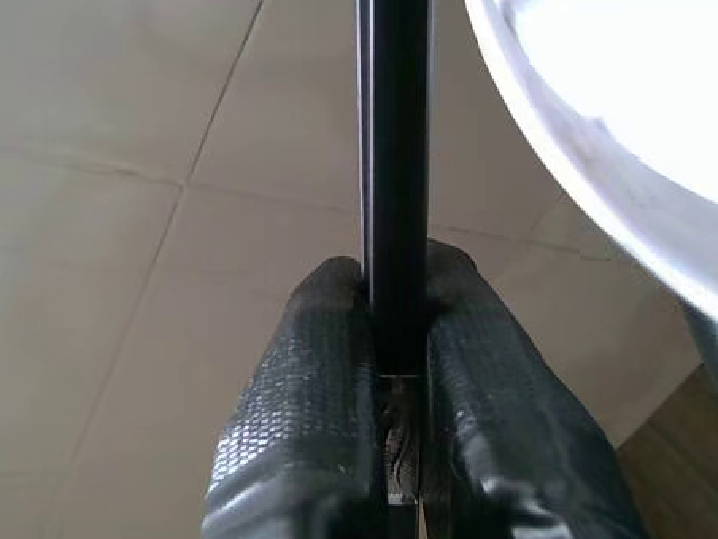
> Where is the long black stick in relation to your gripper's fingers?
Between the two fingers
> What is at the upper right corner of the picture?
A round, pale object with a curved rim
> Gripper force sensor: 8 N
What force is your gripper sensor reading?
My gripper force sensor reads 8 N.
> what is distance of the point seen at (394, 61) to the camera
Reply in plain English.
It's about 3.0 inches away.
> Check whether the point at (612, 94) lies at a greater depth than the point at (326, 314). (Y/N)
Y
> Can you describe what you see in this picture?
Two dark, textured gripper fingers hold a long, glossy black stick above a beige tiled surface, with part of a round, pale object at the upper right.
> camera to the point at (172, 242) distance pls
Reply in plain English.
About 11.2 inches from the camera.
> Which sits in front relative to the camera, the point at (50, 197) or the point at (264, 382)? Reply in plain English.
The closer one is the point at (264, 382).
